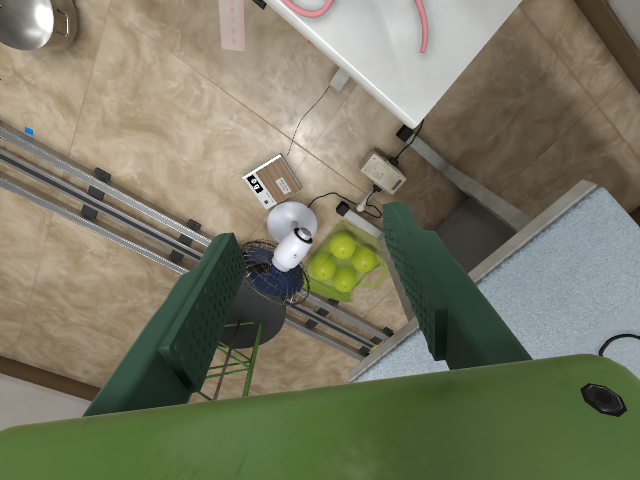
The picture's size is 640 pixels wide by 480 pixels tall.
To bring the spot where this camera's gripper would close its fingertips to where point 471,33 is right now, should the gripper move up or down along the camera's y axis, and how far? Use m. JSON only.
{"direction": "up", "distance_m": 0.254}

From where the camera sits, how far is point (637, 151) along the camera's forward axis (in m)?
1.178

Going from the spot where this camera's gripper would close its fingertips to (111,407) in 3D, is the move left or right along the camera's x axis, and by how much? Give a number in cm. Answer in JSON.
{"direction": "left", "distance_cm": 4.3}

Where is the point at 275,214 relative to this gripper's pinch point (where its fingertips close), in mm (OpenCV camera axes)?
(-198, -112, 1128)

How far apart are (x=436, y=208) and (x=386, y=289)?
514 millimetres

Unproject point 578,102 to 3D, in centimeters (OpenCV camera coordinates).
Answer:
(99.9, -53.1, 108.1)

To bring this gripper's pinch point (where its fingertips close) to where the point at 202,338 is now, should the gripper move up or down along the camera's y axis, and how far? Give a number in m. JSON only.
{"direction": "down", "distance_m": 0.038}

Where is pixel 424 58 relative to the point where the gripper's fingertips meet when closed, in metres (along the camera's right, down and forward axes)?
(0.140, -0.231, 0.216)

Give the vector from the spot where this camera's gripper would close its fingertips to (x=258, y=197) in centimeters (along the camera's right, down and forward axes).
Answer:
(-26.3, -18.1, 107.1)

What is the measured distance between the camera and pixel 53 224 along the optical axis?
1315mm

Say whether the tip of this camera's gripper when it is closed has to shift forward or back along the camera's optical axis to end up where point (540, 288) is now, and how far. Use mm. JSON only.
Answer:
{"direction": "forward", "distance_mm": 335}

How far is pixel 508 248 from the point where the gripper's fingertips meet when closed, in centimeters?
45.3

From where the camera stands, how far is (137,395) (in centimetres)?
7.0

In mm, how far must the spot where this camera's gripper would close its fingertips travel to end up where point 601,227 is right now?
511

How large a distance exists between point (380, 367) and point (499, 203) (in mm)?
585

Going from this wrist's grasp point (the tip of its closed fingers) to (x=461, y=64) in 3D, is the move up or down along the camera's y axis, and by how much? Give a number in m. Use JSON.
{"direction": "up", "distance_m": 0.225}

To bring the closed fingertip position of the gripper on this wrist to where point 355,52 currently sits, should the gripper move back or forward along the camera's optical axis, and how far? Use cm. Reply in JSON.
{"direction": "forward", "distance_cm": 21.2}

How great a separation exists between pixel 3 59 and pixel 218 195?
0.839 metres

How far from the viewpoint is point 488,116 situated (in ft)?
3.616

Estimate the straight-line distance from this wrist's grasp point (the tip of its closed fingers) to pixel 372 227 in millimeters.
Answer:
1176
